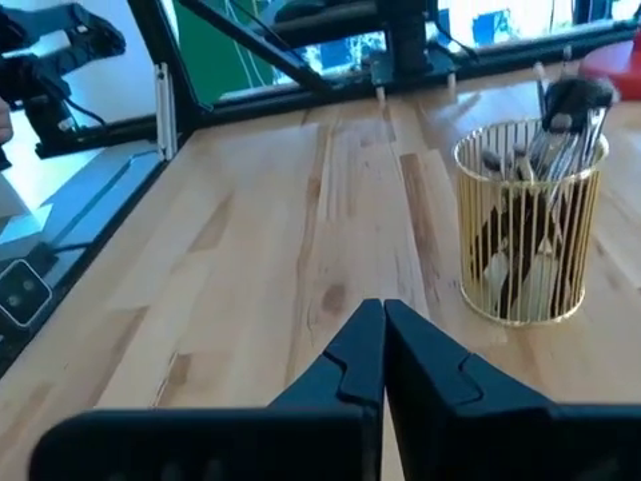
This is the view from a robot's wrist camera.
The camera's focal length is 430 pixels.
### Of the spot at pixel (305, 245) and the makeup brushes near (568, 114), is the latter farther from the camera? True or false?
false

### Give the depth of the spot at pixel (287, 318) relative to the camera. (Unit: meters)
~0.319 m

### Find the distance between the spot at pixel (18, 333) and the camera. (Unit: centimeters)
~36.0 cm

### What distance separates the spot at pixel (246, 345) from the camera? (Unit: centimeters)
~30.6 cm

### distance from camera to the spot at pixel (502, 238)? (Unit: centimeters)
~23.8 cm

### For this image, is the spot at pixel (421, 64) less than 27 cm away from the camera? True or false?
false

